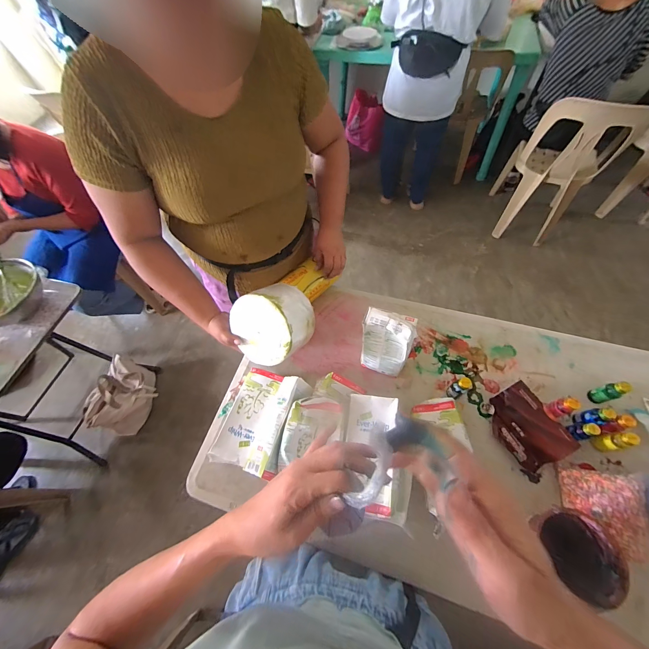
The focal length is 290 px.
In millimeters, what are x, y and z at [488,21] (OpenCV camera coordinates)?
(657, -1212, 1176)

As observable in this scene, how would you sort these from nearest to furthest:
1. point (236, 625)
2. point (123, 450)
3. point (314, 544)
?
1. point (236, 625)
2. point (314, 544)
3. point (123, 450)

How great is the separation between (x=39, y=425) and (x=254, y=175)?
1538 millimetres

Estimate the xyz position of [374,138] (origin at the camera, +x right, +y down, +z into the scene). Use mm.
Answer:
(365, -1365, 2161)

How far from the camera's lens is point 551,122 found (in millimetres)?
1264

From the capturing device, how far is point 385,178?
1864mm

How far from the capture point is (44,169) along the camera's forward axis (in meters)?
1.041

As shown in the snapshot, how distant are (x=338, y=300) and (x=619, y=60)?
1.554 m

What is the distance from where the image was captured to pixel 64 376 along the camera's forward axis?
1419 millimetres

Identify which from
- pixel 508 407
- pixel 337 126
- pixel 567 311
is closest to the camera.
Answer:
pixel 508 407

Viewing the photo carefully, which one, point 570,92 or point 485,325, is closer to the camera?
point 485,325

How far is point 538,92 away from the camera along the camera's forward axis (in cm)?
143.7

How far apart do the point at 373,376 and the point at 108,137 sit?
2.162 ft

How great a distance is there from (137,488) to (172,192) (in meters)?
1.316

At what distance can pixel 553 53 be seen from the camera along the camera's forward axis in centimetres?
127.2

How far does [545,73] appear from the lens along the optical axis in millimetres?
1371

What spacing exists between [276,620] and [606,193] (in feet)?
7.871

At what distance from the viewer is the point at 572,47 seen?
1.220 m

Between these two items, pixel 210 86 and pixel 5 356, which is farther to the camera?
pixel 5 356

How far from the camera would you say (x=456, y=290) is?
157.0 cm

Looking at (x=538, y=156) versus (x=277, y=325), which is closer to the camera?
(x=277, y=325)

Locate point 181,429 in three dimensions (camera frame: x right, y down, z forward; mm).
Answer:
(-667, 488, 1372)

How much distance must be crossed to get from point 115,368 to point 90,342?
496 mm
